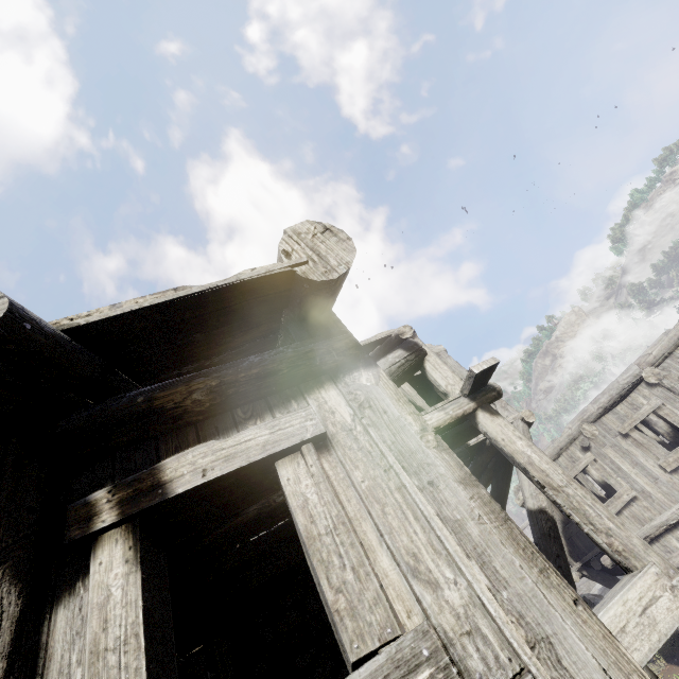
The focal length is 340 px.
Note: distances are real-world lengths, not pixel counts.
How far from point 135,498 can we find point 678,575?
16.9 feet

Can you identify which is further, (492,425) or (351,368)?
(492,425)

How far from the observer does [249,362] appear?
2414 mm

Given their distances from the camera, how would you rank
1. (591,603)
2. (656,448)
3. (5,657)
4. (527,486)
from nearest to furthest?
(5,657)
(527,486)
(656,448)
(591,603)

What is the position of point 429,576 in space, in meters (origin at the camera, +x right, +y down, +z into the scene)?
(0.40, 1.07, 1.53)

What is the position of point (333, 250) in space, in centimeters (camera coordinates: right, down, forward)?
(-4, -63, 243)

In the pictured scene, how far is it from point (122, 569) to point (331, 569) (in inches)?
37.7

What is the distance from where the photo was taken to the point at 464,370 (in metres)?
8.72

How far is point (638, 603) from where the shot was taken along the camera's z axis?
11.0ft

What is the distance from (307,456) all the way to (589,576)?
49.8ft

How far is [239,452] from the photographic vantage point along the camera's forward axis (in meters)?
1.91

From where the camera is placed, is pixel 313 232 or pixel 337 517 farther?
pixel 313 232

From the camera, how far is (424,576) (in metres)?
1.53

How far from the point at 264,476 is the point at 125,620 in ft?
2.74

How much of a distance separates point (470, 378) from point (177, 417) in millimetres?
4076

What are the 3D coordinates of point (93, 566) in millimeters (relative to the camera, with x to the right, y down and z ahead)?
(-1137, 1049, 1572)

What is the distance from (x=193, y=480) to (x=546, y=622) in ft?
5.60

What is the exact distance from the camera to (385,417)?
6.88 feet

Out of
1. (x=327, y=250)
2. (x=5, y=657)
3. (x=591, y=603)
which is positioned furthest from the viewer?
(x=591, y=603)

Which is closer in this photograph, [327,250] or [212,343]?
[327,250]

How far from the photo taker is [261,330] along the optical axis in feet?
10.2

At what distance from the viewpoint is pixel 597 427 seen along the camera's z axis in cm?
1018

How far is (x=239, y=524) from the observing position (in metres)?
3.89
